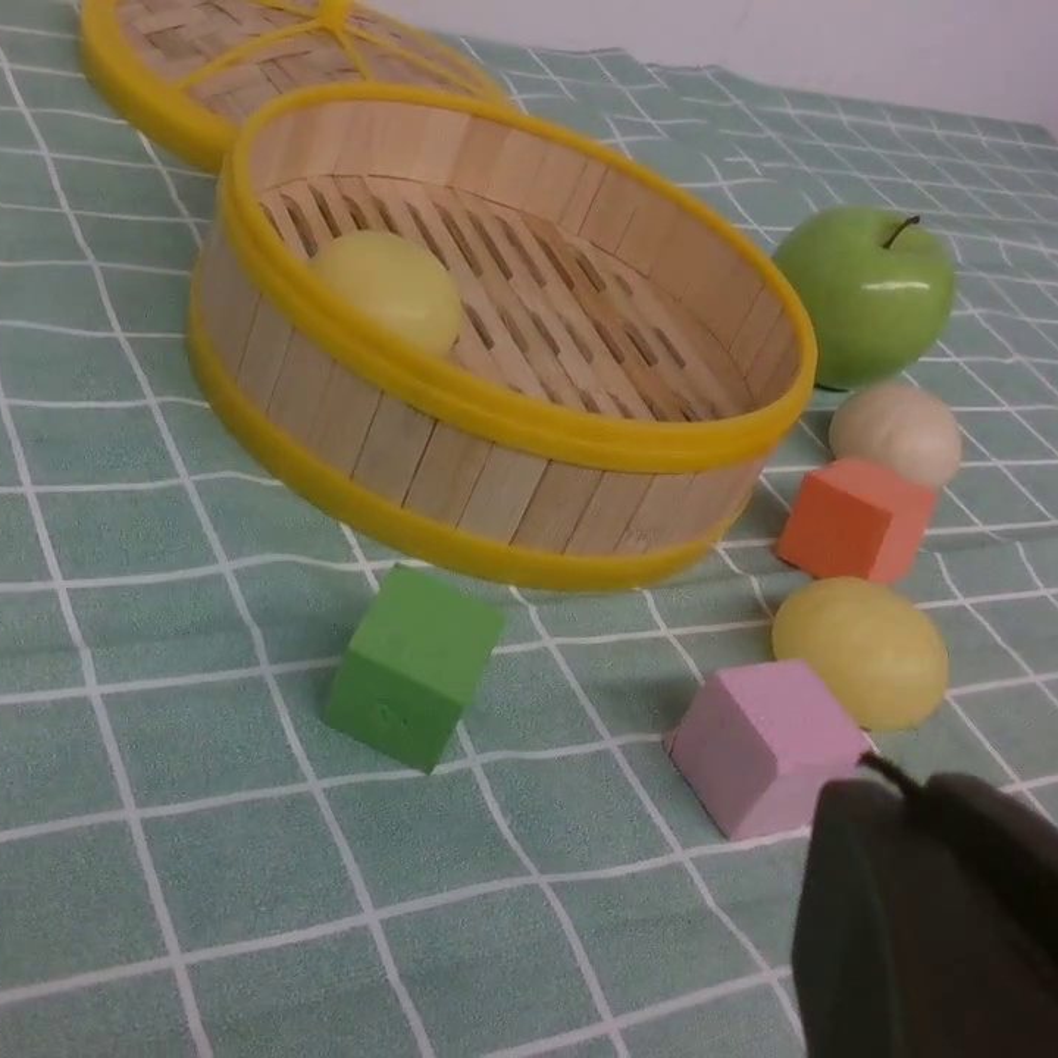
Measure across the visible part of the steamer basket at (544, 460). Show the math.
Physical size ≈ 19.6 cm
Edges: (218, 206), (757, 475)
Size in pixels = √((757 - 218)² + (475 - 206)²) = 602 px
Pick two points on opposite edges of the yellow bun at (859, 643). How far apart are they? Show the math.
Physical size ≈ 5.4 cm
Edges: (796, 592), (938, 706)
Size in pixels = √((938 - 796)² + (706 - 592)²) = 182 px
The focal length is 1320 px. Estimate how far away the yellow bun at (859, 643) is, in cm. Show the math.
Distance = focal length × physical size / size in pixels = 1320 × 5.4 / 182 = 39.2 cm
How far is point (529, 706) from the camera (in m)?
0.385
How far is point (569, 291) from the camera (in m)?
0.528
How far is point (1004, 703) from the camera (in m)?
0.464
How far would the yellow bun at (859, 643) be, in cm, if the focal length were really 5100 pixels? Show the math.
Distance = focal length × physical size / size in pixels = 5100 × 5.4 / 182 = 151.3 cm
